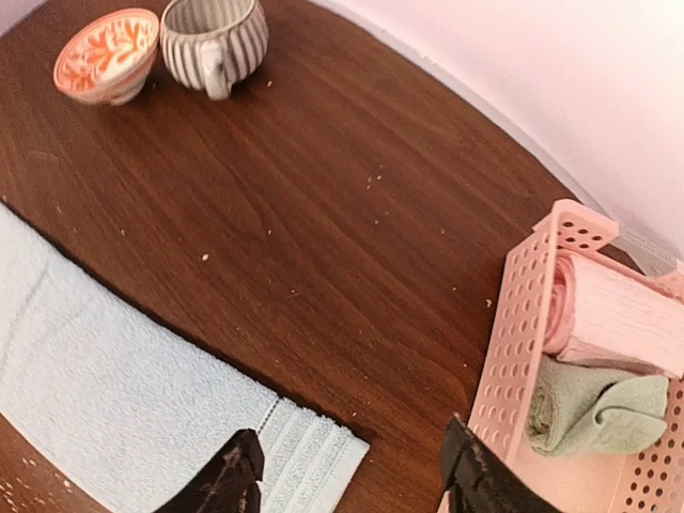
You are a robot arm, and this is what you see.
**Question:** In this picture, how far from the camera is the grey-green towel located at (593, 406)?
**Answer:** Approximately 18.8 centimetres

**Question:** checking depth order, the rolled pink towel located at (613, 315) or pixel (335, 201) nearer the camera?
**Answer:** The rolled pink towel located at (613, 315)

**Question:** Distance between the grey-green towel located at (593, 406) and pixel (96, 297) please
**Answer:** Approximately 37.3 centimetres

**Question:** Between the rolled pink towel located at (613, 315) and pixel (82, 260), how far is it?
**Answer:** Approximately 41.5 centimetres

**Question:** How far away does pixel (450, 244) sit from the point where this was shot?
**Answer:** Approximately 28.6 centimetres

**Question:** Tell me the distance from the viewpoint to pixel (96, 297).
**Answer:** Approximately 23.9 centimetres

